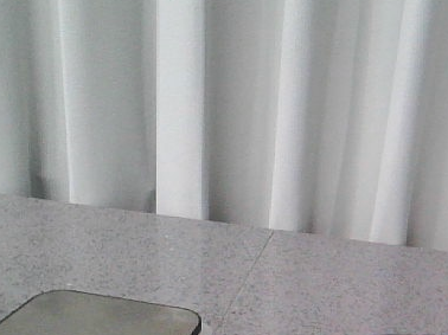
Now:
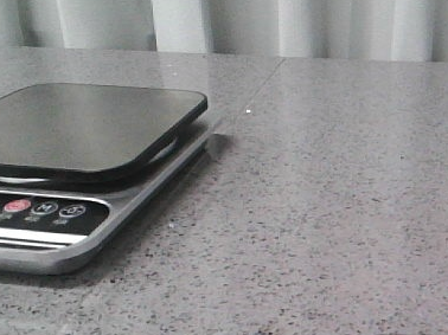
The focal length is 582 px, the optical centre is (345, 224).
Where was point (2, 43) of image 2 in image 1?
[11, 191]
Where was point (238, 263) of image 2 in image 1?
out of view
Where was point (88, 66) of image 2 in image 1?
[90, 232]
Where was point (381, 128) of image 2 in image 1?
out of view
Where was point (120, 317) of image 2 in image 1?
out of view
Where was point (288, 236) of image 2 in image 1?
out of view
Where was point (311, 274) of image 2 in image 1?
out of view
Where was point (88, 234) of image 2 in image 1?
out of view
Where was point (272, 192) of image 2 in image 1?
out of view
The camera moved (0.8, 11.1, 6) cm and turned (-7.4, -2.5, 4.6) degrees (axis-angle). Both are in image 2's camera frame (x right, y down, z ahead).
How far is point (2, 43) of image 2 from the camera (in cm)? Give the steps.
Match in image 1: (11, 191)
Lens distortion: small
With the camera's turn undone = (11, 191) rotated by (7.4, 2.5, -4.6) degrees = (35, 142)
Parallax in y = 142 − 43 = 99 px
Pixels from centre = 142 − 224 = -82 px
Depth = (focal length × move down − pixels from centre × move ahead) ÷ parallax = (582 × 11.1 − (-82) × 6) ÷ 99 = (6460.2 − (-492)) ÷ 99 = 6952.2 ÷ 99 = 70.2 cm
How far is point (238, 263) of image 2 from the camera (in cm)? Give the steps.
Match in image 1: out of view, so can't triangulate
Depth ≈ 29.0 cm
